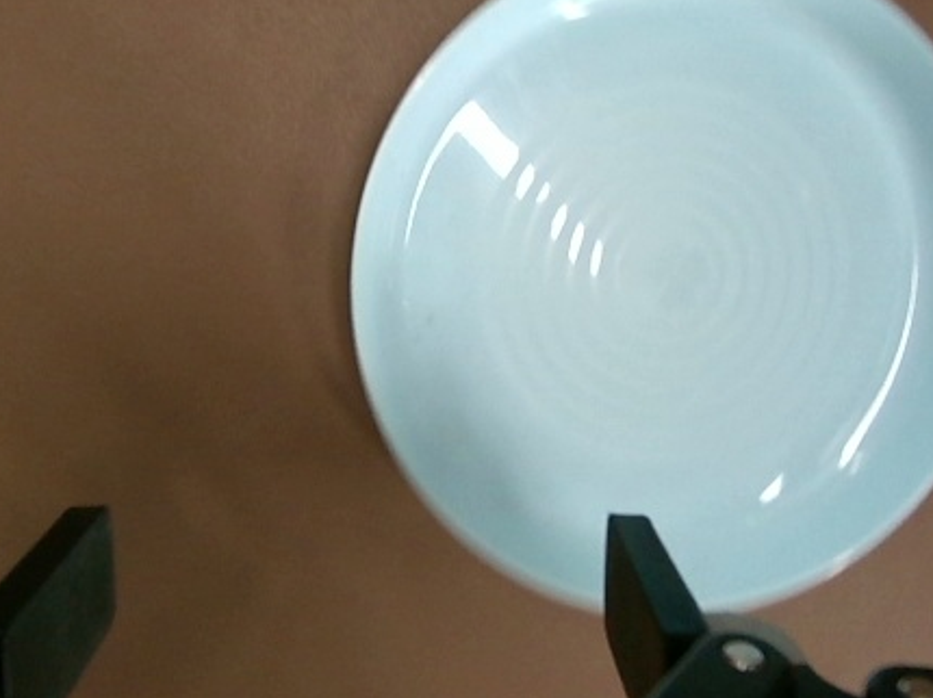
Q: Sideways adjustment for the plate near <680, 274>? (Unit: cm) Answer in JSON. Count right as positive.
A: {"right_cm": 8.5}
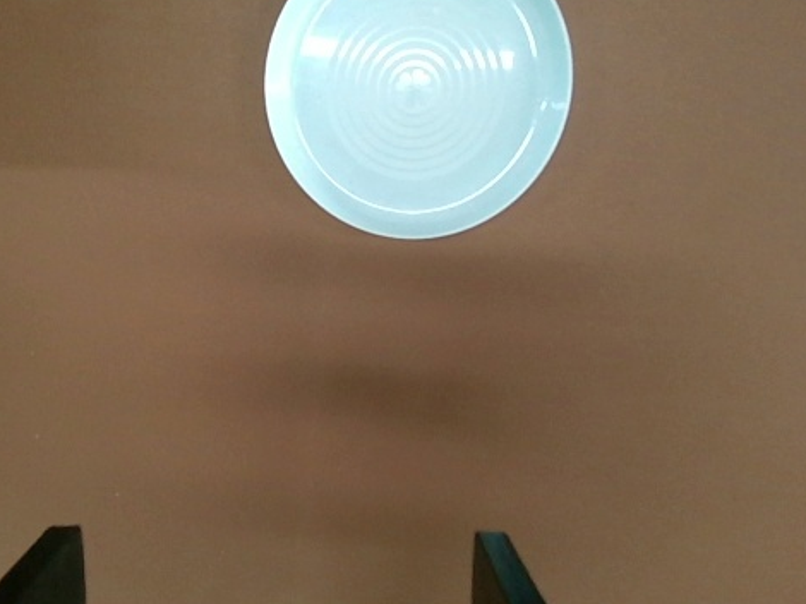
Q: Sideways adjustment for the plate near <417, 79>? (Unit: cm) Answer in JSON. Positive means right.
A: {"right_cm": 6.9}
